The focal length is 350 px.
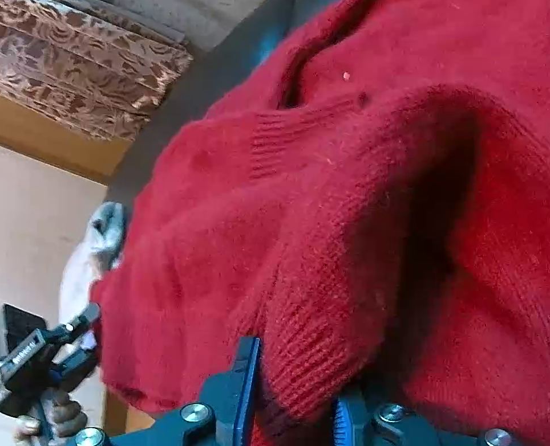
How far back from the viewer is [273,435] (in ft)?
0.307

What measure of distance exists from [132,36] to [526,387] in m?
0.779

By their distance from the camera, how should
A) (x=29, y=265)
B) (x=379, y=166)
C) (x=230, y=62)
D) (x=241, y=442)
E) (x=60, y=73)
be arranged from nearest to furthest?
(x=241, y=442) < (x=379, y=166) < (x=230, y=62) < (x=60, y=73) < (x=29, y=265)

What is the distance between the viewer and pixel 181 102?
570 millimetres

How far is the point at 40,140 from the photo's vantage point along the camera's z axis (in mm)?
1526

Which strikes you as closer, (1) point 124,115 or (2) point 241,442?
(2) point 241,442

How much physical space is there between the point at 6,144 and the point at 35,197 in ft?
1.241

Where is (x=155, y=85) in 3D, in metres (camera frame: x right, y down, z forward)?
(-0.285, -0.332, 0.756)

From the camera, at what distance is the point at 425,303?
0.111 meters

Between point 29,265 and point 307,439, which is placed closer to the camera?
point 307,439

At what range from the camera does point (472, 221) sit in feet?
0.335

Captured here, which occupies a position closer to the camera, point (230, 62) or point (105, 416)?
point (230, 62)

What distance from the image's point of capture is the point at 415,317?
0.111 meters

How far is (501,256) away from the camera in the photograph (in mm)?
94

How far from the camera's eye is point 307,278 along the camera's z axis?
0.095 metres

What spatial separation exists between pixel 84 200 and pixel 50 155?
13.76 inches

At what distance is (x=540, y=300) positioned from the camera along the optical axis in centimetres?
8.1

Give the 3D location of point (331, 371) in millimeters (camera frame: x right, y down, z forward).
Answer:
(15, 41, 89)

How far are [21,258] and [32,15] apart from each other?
1.515 meters

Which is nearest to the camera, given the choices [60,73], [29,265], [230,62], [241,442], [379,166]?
[241,442]

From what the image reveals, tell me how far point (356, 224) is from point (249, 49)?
0.385m

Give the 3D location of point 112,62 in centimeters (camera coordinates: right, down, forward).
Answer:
(-37.0, -37.1, 67.9)

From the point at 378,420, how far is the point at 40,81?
3.217 ft
